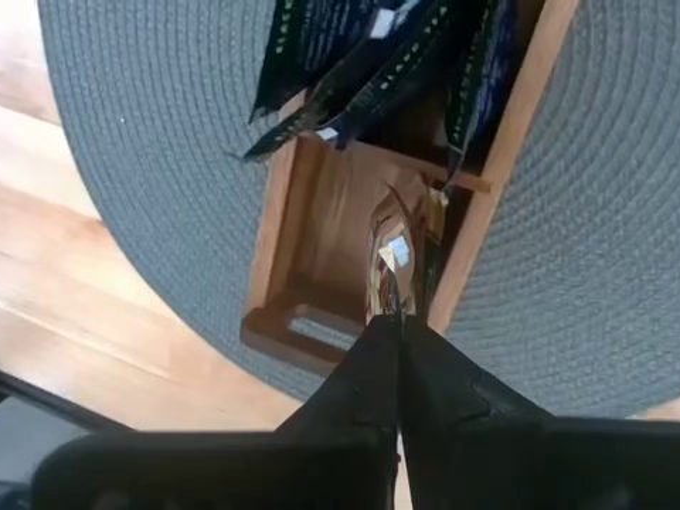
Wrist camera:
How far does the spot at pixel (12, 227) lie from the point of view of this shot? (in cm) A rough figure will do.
Along the camera's viewing axis, the spot at pixel (12, 227) is 28 cm out.

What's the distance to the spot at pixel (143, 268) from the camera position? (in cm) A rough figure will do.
In camera coordinates, the spot at pixel (143, 268) has a depth of 26 cm.

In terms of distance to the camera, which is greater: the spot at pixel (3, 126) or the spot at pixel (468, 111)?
Between the spot at pixel (3, 126) and the spot at pixel (468, 111), the object deeper in the scene is the spot at pixel (3, 126).

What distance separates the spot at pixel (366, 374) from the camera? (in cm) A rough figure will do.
From where the picture was taken, the spot at pixel (366, 374) is about 7 cm away.

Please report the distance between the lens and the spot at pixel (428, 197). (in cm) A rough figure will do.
From the lens, the spot at pixel (428, 197) is about 14 cm away.

